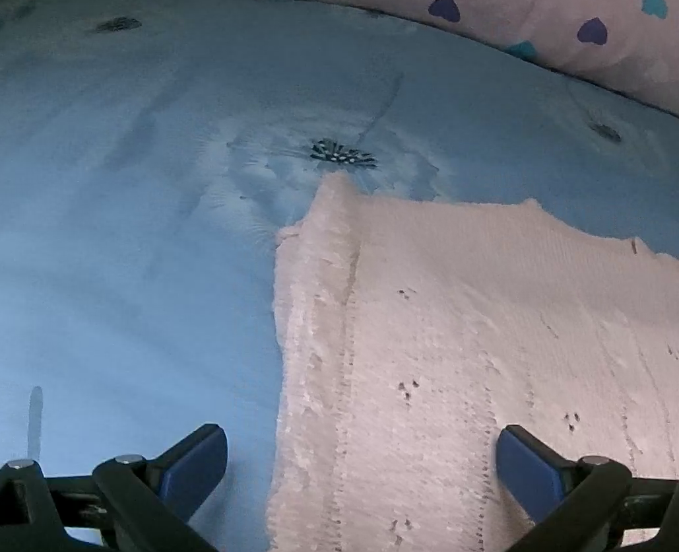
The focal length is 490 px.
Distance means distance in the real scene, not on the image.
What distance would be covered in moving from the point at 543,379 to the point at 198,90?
0.340 meters

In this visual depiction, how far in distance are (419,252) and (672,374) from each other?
0.465 feet

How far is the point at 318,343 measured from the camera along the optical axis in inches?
7.01

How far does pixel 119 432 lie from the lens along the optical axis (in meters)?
0.173

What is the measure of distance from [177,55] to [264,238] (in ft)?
0.949

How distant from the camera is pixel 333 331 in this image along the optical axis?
18.3 cm

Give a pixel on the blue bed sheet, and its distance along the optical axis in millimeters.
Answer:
[33,247], 234 millimeters

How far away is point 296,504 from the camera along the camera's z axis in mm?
137

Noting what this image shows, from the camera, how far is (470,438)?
0.521ft

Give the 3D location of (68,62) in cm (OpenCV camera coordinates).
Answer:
(-27.0, -21.7, 40.6)

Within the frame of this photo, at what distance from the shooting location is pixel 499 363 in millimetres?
184

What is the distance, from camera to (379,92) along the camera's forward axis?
425mm

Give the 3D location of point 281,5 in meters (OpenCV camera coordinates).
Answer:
(-0.082, -0.370, 0.601)

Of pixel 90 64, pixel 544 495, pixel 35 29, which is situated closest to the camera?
pixel 544 495

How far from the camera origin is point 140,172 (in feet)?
0.945

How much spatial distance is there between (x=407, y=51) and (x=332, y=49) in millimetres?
89

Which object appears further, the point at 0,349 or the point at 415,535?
the point at 0,349

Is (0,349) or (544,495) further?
(0,349)

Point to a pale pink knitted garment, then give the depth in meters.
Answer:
[529, 352], 0.193 meters
